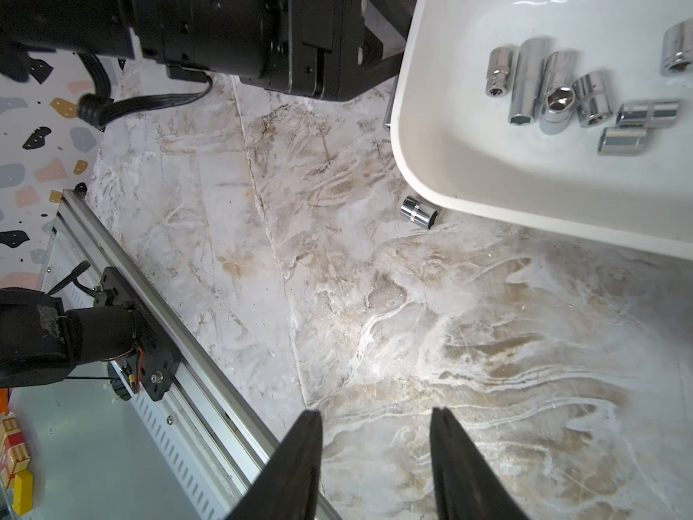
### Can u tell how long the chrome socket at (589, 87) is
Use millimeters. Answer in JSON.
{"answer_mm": 31}

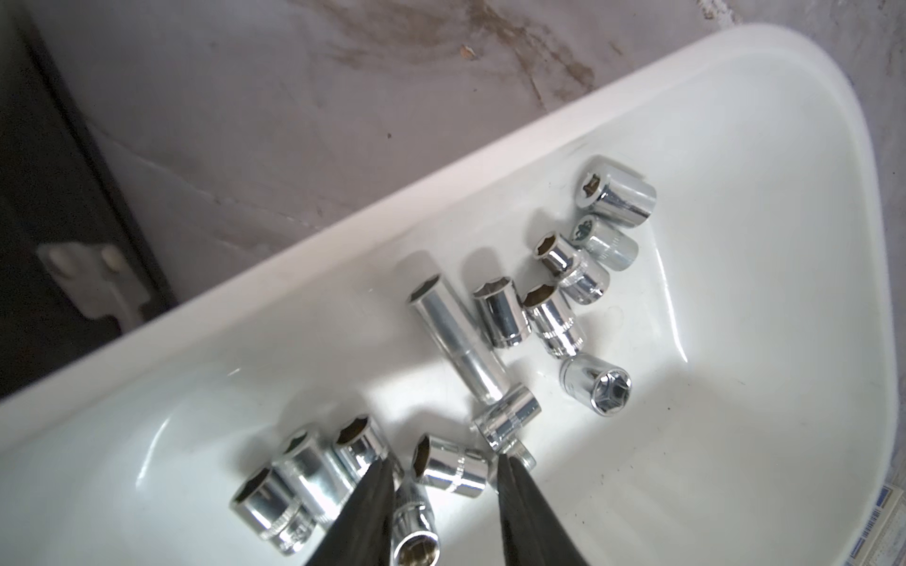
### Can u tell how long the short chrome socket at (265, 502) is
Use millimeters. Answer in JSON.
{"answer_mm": 27}

